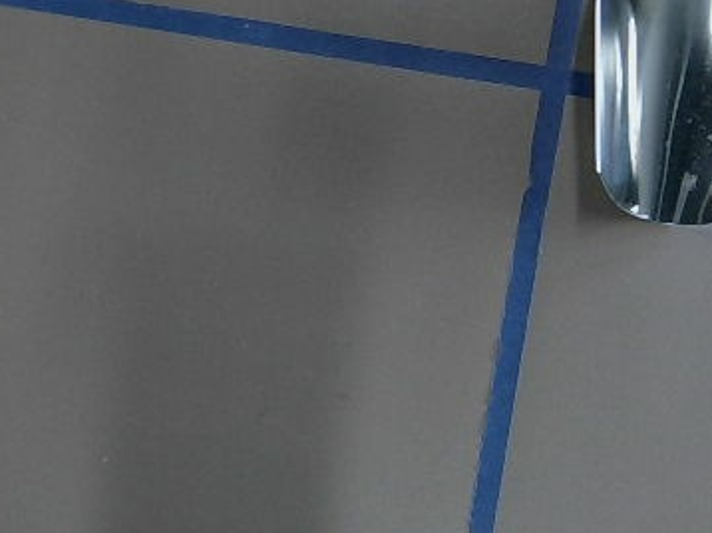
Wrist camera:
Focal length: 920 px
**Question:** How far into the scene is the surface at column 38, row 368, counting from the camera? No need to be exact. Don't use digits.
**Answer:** Thirty-seven centimetres

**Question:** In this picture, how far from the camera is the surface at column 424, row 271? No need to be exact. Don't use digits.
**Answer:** Thirty-six centimetres

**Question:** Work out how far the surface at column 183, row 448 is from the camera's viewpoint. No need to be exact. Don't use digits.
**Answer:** Thirty-seven centimetres

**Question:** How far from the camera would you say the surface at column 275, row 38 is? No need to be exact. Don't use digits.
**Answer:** Thirty-seven centimetres

